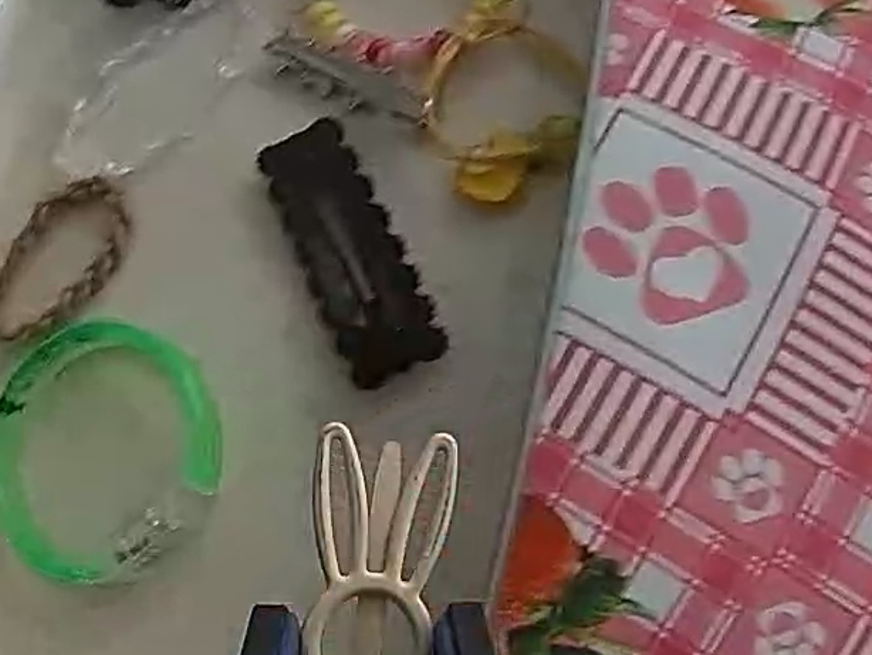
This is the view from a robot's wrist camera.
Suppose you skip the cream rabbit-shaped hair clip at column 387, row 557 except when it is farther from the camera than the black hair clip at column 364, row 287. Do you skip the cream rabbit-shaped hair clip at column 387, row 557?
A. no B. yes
B. yes
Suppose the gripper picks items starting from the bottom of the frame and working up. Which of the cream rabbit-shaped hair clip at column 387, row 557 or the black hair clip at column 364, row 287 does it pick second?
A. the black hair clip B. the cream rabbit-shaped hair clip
A. the black hair clip
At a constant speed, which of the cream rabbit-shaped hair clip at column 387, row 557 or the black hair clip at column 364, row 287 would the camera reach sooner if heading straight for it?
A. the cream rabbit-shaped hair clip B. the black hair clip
A. the cream rabbit-shaped hair clip
